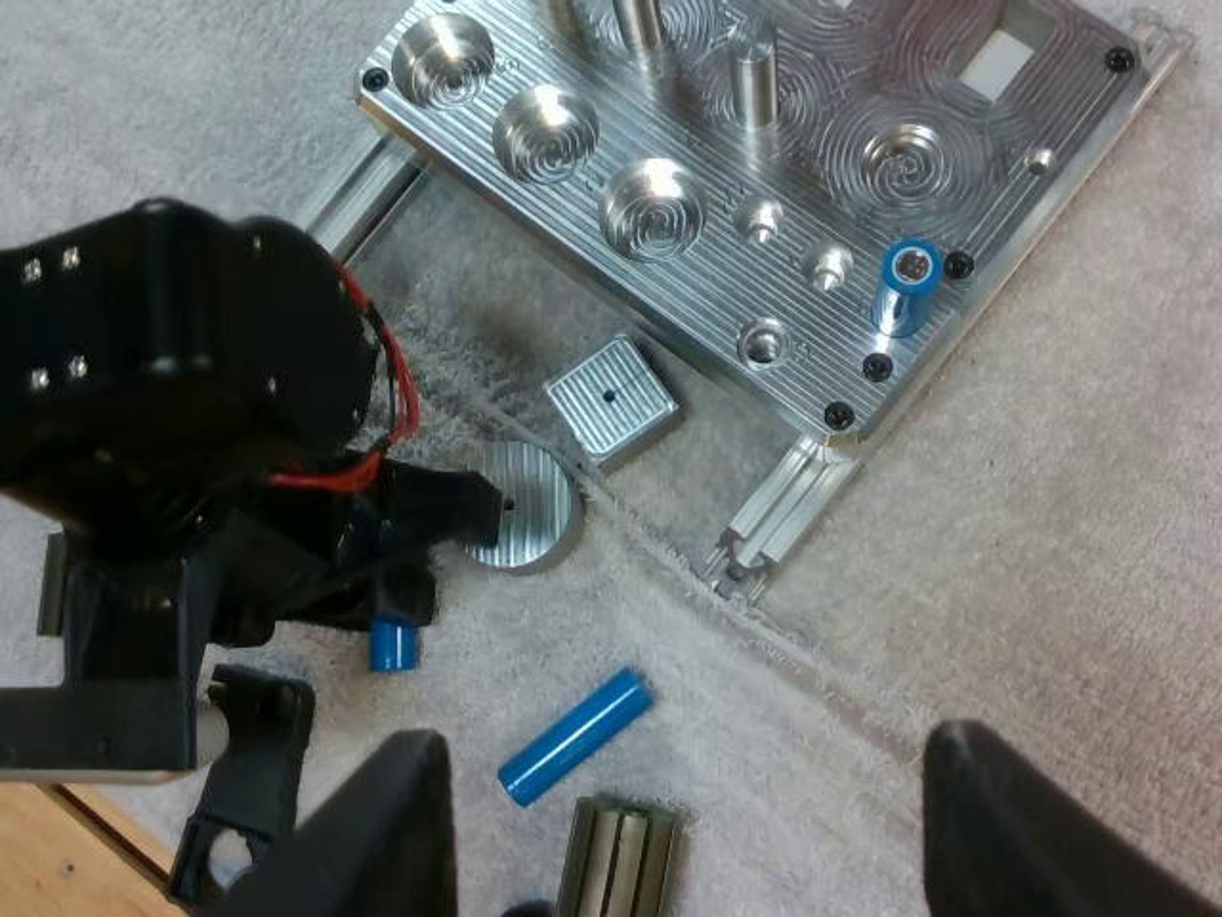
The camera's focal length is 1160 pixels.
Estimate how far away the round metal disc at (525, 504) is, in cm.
45.1
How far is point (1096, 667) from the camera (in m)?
0.43
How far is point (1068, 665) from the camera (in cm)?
43.6
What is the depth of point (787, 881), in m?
0.43
